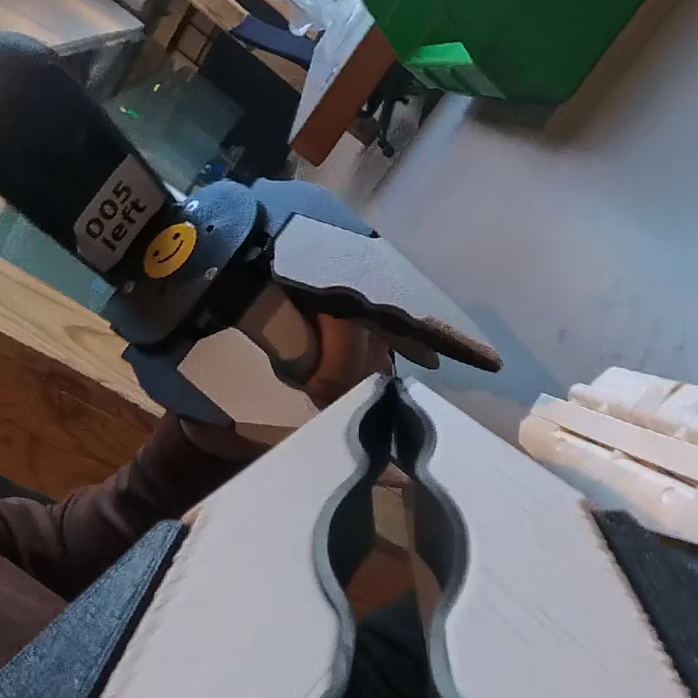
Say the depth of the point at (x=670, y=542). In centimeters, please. Depth: 15.6 cm.
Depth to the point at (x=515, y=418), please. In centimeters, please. 24.6 cm from the camera.
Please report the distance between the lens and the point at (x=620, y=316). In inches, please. 9.0 in from the camera.
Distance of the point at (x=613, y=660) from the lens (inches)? Estimated at 2.7 in.
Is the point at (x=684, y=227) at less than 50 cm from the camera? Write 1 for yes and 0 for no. 1
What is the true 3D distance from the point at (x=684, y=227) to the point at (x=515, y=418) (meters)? Close to 0.083 m.
